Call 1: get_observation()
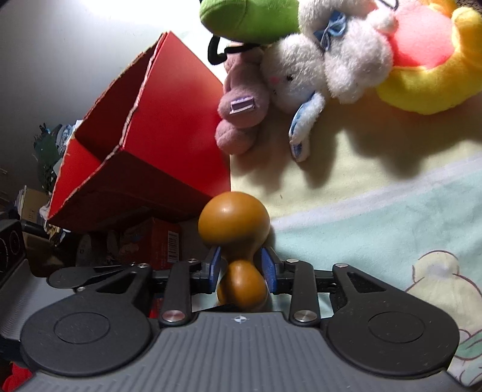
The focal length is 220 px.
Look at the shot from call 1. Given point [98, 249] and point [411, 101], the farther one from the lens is point [98, 249].
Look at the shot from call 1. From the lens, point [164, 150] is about 171mm away.
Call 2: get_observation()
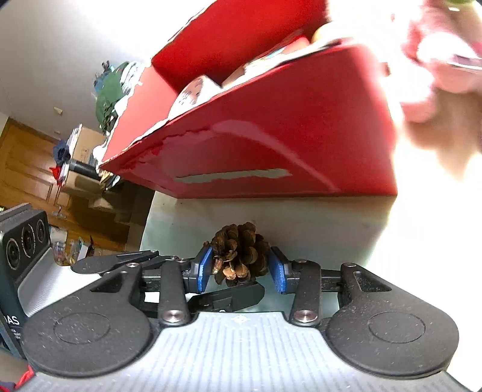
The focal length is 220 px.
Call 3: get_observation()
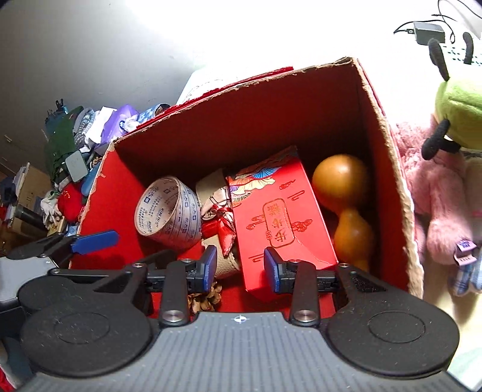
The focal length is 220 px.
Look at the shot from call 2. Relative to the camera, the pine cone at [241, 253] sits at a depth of 139mm.
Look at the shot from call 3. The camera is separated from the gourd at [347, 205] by 180mm.
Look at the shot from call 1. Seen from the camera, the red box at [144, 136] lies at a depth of 155mm.
